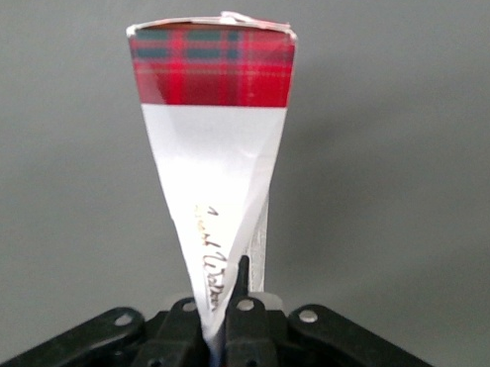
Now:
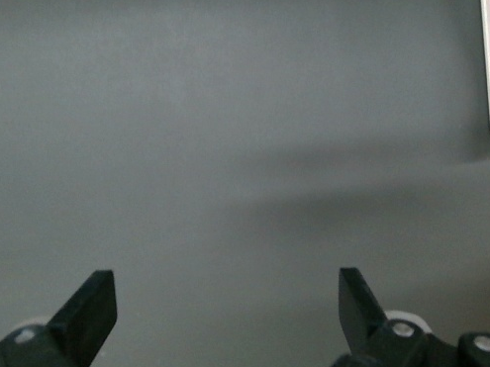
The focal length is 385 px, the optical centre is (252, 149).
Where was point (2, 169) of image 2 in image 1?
[17, 148]
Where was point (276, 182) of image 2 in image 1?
[368, 97]
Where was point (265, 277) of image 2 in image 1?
[370, 219]
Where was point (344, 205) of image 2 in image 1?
[456, 110]
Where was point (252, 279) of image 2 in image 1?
[355, 225]
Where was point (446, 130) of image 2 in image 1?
out of view
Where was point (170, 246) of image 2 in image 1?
hidden
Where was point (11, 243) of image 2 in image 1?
[49, 240]
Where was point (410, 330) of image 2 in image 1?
on the gripper
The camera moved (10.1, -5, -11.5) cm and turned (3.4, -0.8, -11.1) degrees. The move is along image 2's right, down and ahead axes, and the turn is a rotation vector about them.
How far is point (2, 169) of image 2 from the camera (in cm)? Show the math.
In image 1: (17, 148)
Lens distortion: small
Corrected for the turn = (17, 148) rotated by (-3.4, 0.8, 11.1) degrees = (27, 126)
Disparity in y = 126 − 169 = -43 px
Pixels from centre = 126 − 149 = -23 px
Depth = (focal length × move down − pixels from centre × move ahead) ÷ disparity = (385 × (-5) − (-23) × (-11.5)) ÷ (-43) = (-1925 − 264.5) ÷ (-43) = -2189.5 ÷ (-43) = 50.9 cm
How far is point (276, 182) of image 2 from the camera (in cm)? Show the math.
In image 1: (368, 97)
Lens distortion: small
Corrected for the turn = (368, 97) rotated by (-3.4, 0.8, 11.1) degrees = (379, 144)
Disparity in x = 379 − 276 = 103 px
Pixels from centre = 379 − 252 = 127 px
Depth = (focal length × move right − pixels from centre × move ahead) ÷ disparity = (385 × 10.1 − 127 × (-11.5)) ÷ 103 = (3888.5 − (-1460.5)) ÷ 103 = 5349 ÷ 103 = 51.9 cm
